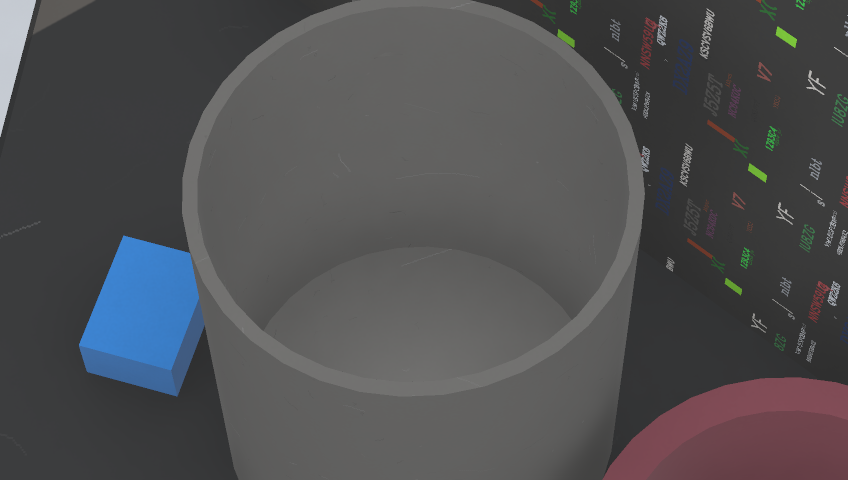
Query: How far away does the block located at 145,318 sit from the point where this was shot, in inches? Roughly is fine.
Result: 23 in
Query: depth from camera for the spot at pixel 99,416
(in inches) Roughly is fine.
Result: 23 in
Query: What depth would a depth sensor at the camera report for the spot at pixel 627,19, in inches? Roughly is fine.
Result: 20 in
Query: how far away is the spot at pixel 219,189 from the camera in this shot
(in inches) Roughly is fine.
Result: 20 in
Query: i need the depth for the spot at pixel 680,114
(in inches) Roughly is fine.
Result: 21 in
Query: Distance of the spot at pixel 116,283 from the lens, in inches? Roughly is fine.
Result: 23 in
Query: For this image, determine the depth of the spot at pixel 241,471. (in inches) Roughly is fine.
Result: 22 in
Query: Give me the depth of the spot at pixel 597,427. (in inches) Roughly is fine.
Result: 21 in
